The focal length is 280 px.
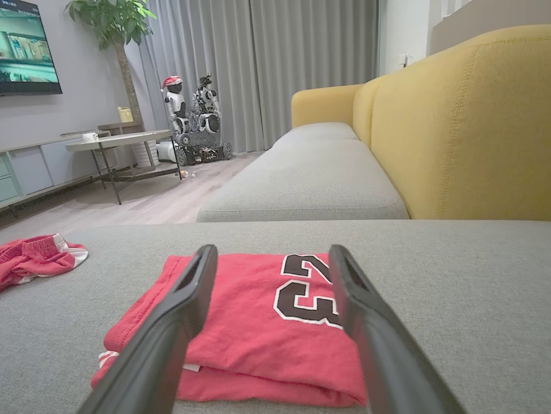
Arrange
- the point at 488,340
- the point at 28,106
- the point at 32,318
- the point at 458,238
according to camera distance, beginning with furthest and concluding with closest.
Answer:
the point at 28,106, the point at 458,238, the point at 32,318, the point at 488,340

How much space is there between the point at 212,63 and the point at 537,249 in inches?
157.80

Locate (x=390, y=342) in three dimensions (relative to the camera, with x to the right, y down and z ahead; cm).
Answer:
(2.7, 3.2, 6.6)

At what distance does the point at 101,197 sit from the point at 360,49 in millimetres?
3157

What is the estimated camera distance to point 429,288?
0.297 metres

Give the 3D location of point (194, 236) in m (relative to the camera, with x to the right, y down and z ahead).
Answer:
(-0.141, 0.051, 0.489)

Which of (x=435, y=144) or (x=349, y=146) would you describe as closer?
(x=435, y=144)

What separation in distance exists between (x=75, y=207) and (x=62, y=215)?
0.493 ft

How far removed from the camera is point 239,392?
0.201 metres

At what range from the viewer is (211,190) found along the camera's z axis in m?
2.236

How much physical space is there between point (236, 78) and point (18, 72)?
224.1cm

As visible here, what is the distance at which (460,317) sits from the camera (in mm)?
256

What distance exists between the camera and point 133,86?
10.852ft

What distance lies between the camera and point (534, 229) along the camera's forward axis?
0.430 m

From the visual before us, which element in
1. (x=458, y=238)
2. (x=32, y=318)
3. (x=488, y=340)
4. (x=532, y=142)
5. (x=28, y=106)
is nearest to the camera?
(x=488, y=340)

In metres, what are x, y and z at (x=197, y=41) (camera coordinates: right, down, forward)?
(-0.980, -2.066, 3.658)

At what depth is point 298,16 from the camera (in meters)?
3.401

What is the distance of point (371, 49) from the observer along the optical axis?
3.378 m

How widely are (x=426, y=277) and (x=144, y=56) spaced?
4.435 meters

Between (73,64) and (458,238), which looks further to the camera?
(73,64)

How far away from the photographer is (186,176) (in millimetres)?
2804

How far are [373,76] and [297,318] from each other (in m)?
3.789
